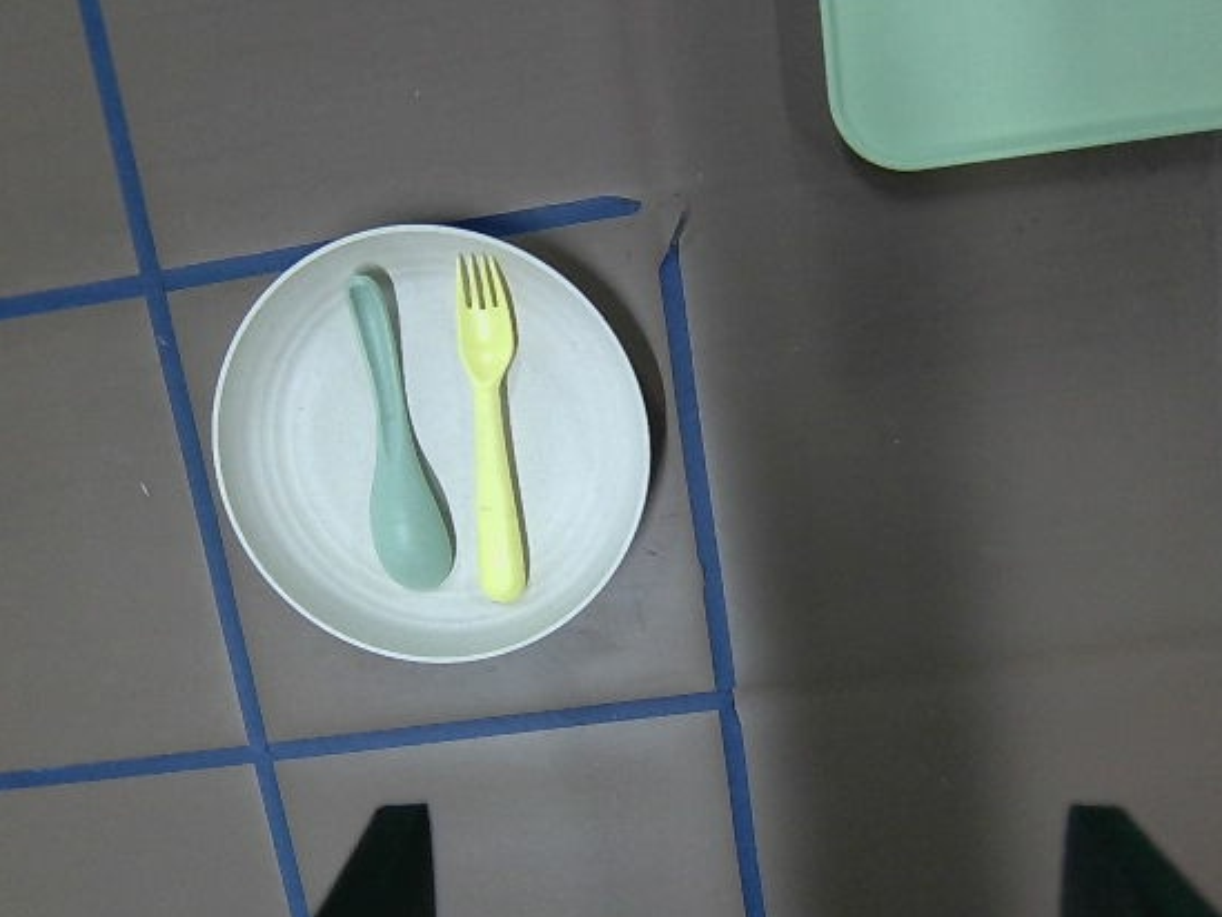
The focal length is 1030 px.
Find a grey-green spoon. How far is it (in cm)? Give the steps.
Position in the image: (403, 508)
Opposite edges: (349, 295), (425, 588)
Size in the image = √((425 − 349)² + (588 − 295)²) = 303 px
Physical size ≈ 15.3 cm
Depth = focal length × physical size ÷ size in the image = 1030 × 15.3 ÷ 303 = 52.0 cm
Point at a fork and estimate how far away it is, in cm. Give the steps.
Position in the image: (484, 297)
Opposite edges: (482, 256), (502, 602)
Size in the image = √((502 − 482)² + (602 − 256)²) = 347 px
Physical size ≈ 17.3 cm
Depth = focal length × physical size ÷ size in the image = 1030 × 17.3 ÷ 347 = 51.4 cm
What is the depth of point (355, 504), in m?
0.54
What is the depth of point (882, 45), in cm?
45.9
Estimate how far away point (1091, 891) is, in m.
0.14
